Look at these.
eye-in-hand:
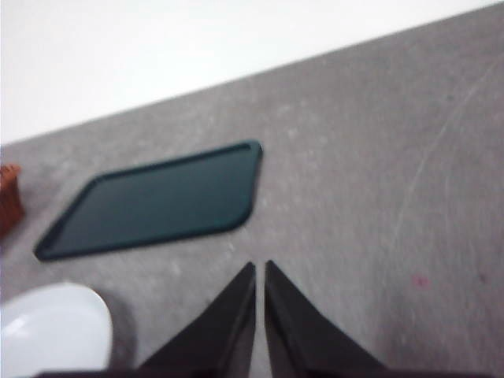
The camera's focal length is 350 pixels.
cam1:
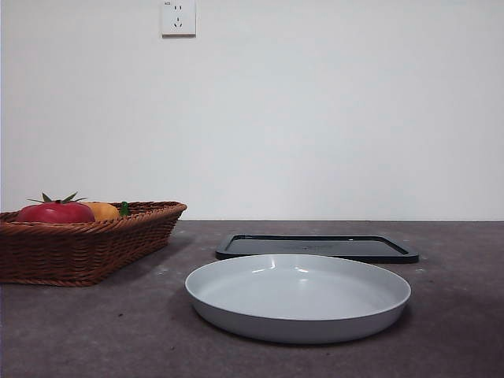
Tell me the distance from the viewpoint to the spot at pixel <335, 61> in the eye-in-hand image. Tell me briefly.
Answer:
Maybe 61.8 cm.
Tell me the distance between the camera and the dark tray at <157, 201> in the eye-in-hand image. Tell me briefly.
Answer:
Somewhere near 42.7 cm.
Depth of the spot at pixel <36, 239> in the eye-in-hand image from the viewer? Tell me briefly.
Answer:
Close to 45.1 cm.
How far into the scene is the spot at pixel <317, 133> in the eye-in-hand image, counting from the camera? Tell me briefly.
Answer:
Its depth is about 44.4 cm.
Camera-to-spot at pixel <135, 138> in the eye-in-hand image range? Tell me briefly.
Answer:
Roughly 62.7 cm.
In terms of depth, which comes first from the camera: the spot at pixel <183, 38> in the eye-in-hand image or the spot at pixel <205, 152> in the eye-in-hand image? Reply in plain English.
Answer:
Looks like the spot at pixel <205, 152> in the eye-in-hand image.
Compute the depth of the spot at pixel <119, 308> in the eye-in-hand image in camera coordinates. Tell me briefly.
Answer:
The depth is 31.1 cm.
